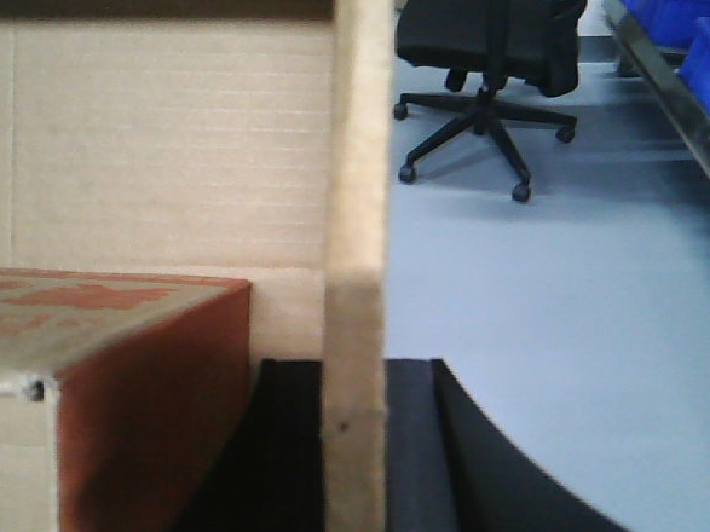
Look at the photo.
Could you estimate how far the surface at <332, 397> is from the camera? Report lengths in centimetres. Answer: Around 7.7 centimetres.
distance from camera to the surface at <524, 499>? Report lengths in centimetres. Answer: 6.9 centimetres from the camera.
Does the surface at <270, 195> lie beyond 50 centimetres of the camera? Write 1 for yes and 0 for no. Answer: 0
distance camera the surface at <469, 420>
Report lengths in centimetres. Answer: It's 8.9 centimetres away.
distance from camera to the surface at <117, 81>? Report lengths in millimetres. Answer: It's about 249 millimetres away.
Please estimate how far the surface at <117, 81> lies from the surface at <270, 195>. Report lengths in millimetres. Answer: About 79 millimetres, straight-line.
